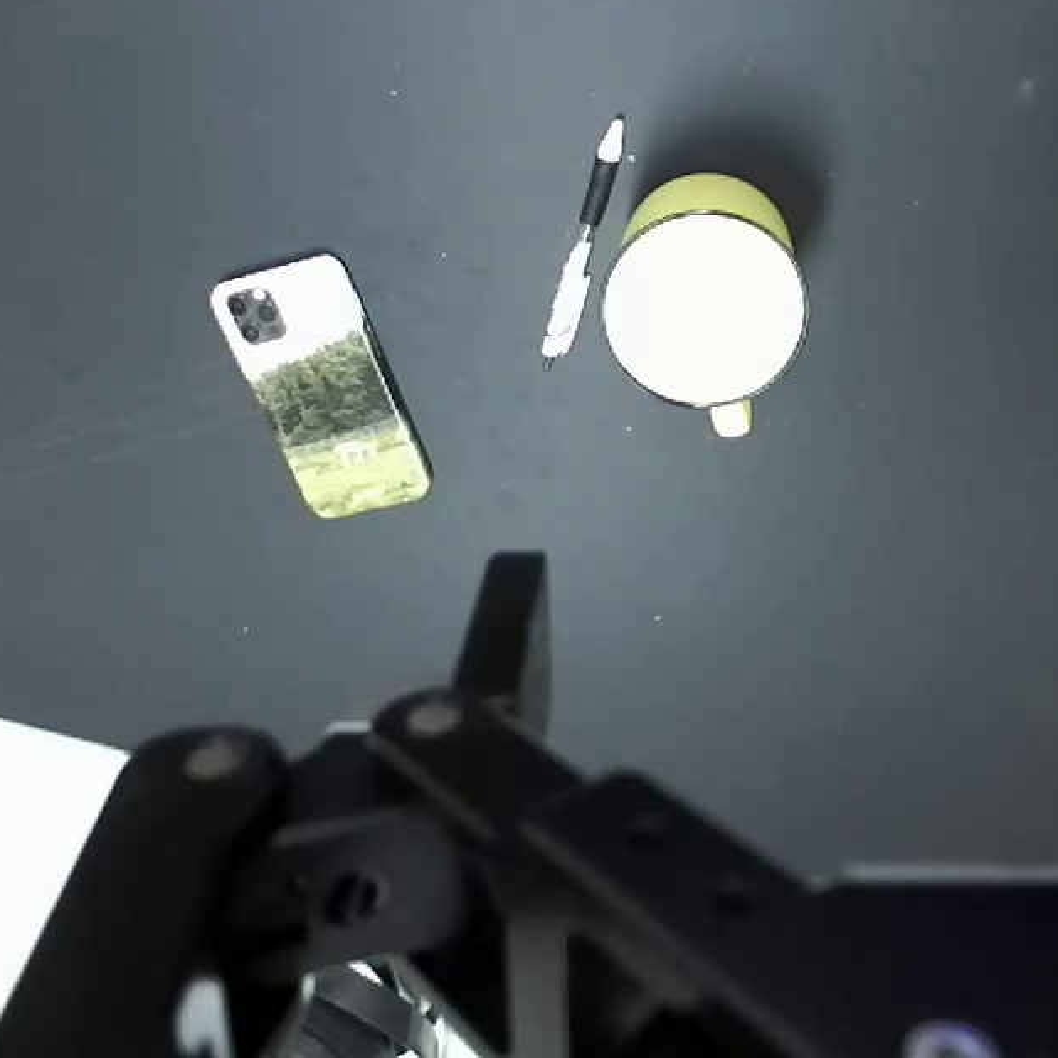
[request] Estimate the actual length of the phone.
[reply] roughly 15.1 cm
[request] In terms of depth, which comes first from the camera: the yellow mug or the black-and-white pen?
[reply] the yellow mug
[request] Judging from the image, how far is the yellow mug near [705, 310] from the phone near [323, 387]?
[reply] roughly 24.3 cm
